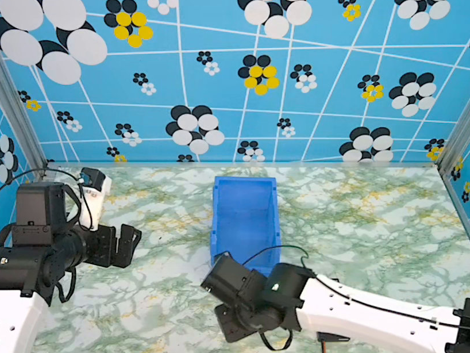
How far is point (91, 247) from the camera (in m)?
0.635
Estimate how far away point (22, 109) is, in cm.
111.0
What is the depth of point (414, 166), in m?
1.230
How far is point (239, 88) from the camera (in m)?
1.081
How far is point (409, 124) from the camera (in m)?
1.157
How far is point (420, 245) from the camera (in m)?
1.050
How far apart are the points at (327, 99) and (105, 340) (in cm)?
79.7
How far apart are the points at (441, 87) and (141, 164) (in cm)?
82.2
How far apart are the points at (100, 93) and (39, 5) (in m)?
0.240
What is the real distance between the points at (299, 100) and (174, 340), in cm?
66.7
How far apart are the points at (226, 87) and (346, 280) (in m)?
0.562
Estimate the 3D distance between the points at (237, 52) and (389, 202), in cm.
56.3
